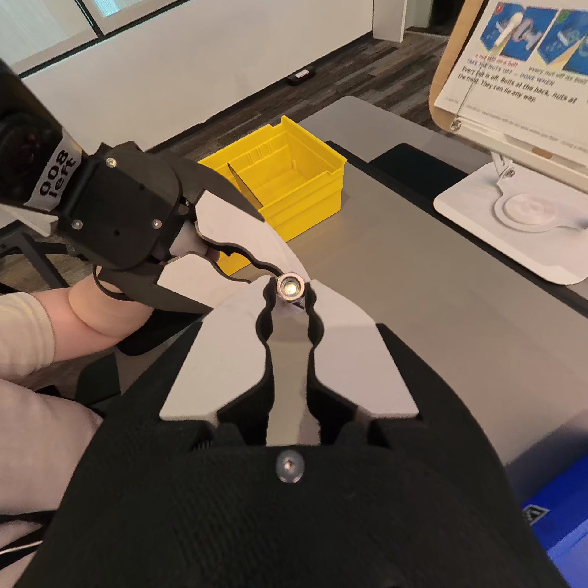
**what is distance of point 187,81 to the camera**
roughly 7.0 feet

**Depth reading at point 449,261?**
roughly 1.2 feet

**How much farther away does point 89,74 sit than point 110,194?**
roughly 5.6 feet

**Is point 317,84 farther from the camera than point 36,285?**
yes

**What's the distance to point 154,108 from the camera position?**
roughly 7.1 feet

